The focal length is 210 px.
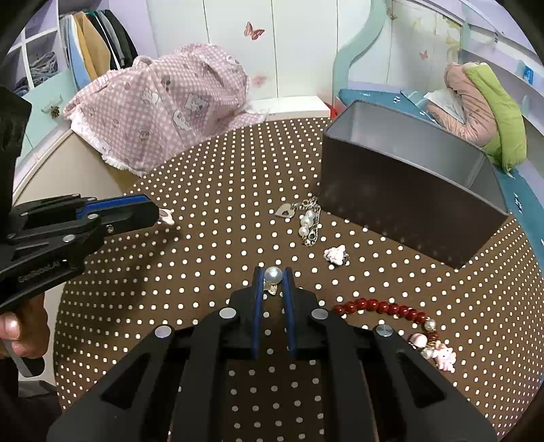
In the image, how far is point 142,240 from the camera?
0.168 meters

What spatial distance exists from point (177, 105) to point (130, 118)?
17.9 cm

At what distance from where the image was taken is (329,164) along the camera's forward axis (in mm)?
134

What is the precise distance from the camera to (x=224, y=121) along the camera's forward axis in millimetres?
993

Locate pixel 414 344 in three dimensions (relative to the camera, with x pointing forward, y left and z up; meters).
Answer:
(0.088, -0.087, -0.075)

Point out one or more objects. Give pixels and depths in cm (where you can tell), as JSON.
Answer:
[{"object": "chain", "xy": [308, 221]}, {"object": "round desk", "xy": [211, 190], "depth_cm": 20.0}, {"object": "red bracelet", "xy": [384, 309]}, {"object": "grey box", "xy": [408, 201], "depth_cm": 11.4}, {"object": "pearl earring", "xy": [273, 274], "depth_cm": 11.9}]

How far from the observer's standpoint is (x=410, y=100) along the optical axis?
106.5 cm

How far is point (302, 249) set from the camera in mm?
150

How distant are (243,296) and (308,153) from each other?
18.3 cm

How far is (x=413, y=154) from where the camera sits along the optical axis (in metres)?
0.167

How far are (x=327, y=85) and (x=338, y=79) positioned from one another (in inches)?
3.50

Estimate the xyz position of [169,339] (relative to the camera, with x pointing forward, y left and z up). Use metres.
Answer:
(0.056, 0.034, -0.040)

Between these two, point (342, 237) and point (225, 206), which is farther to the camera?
point (225, 206)

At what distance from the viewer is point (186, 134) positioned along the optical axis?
2.128 feet

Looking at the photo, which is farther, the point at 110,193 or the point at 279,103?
the point at 279,103

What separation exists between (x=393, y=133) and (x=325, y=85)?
1.321m

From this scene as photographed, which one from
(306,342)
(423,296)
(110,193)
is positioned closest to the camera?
(306,342)

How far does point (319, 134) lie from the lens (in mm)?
253
